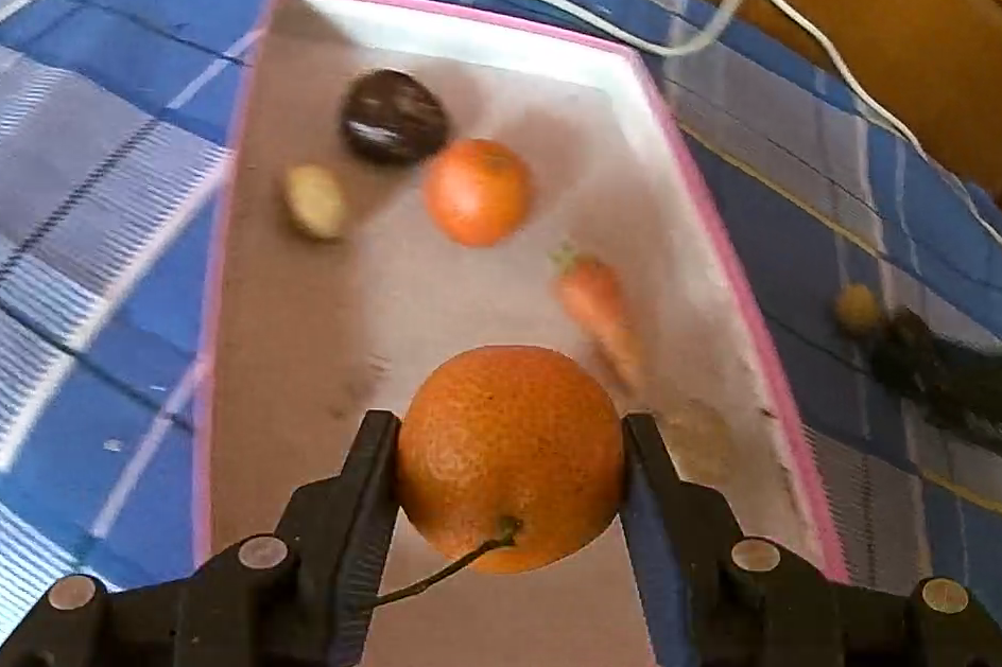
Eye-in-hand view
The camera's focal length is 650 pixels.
To get to the orange at (507, 428), which way along the depth axis does the carrot move, closer to the camera or farther from it?
a) closer
b) farther
a)
Does the orange at (507, 428) span less than 0.6 inches in width?
a) Yes
b) No
b)
Which direction in the image, down or up, should the orange at (507, 428) be moved toward the carrot?
a) up
b) down
a)
